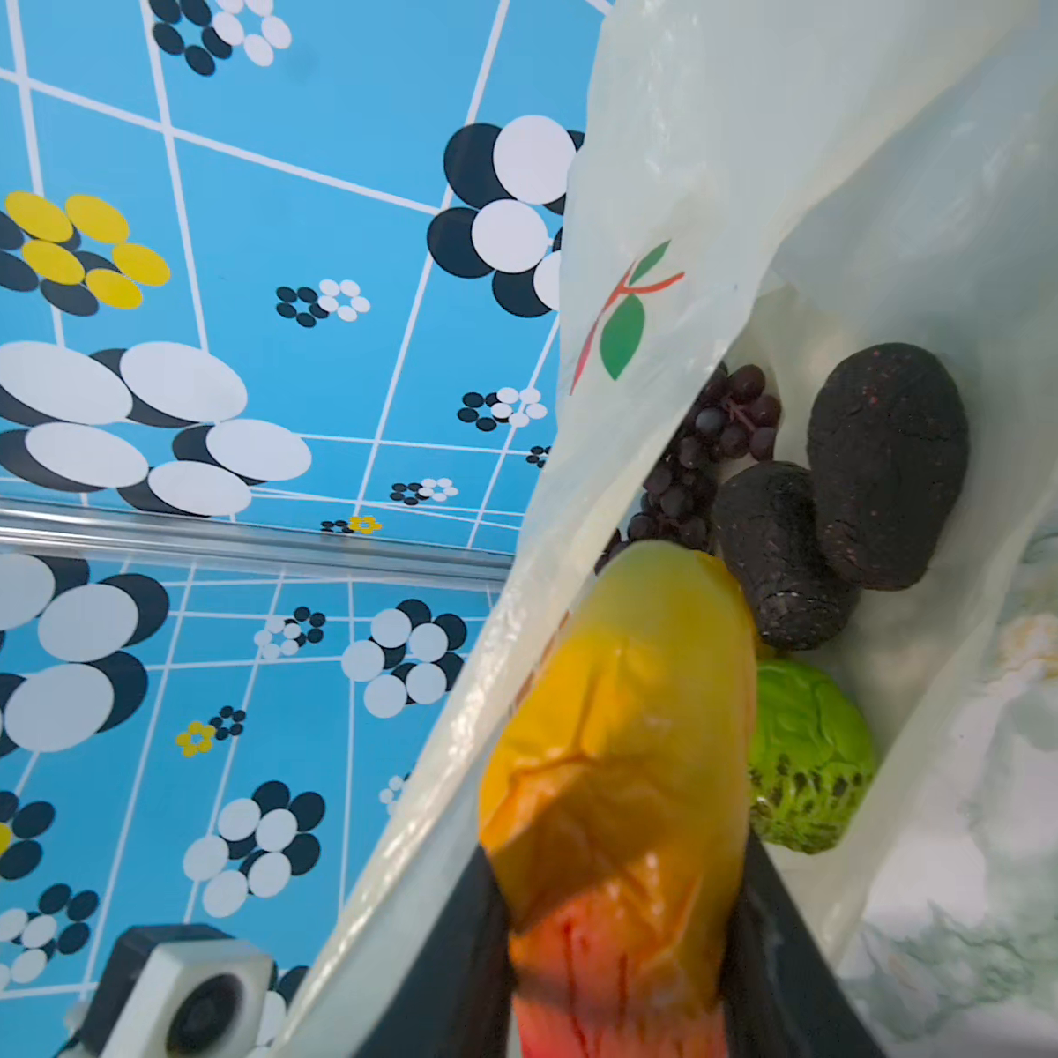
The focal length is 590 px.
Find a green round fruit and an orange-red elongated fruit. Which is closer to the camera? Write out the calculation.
Green round fruit: pixel (809, 751), depth ≈ 21.8 cm
Orange-red elongated fruit: pixel (615, 780), depth ≈ 7.1 cm
Comparison: 7.1 < 21.8
Answer: orange-red elongated fruit
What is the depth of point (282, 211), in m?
0.403
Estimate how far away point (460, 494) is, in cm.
68.7
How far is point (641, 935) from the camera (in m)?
0.068
